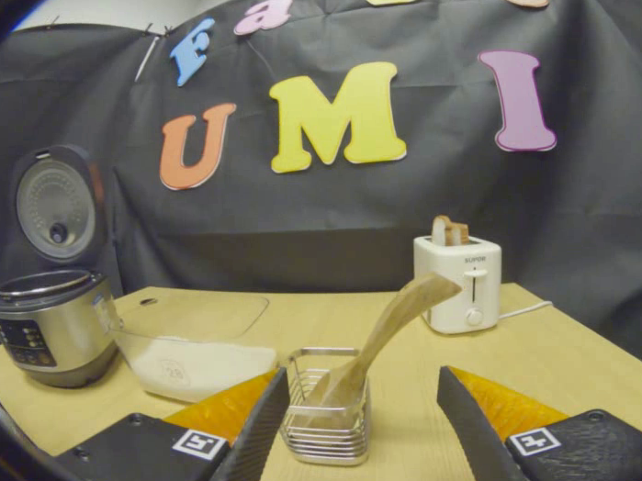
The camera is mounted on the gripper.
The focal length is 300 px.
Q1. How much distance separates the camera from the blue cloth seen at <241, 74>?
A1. I can't find the blue cloth in this picture.

Q2. Locate a small white toaster and estimate the distance from the camera (centimetres).
A2. <488, 287>, 43.0 cm

Q3. Find the table. Give the pixel, then the depth in centimetres.
A3. <581, 364>, 26.4 cm

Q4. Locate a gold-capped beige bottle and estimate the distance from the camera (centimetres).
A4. I can't find the gold-capped beige bottle in this picture.

Q5. Taking 31 cm as the threshold, is the light brown wooden spoon seen at <384, 332> beyond it from the camera? Yes or no?
A5. No.

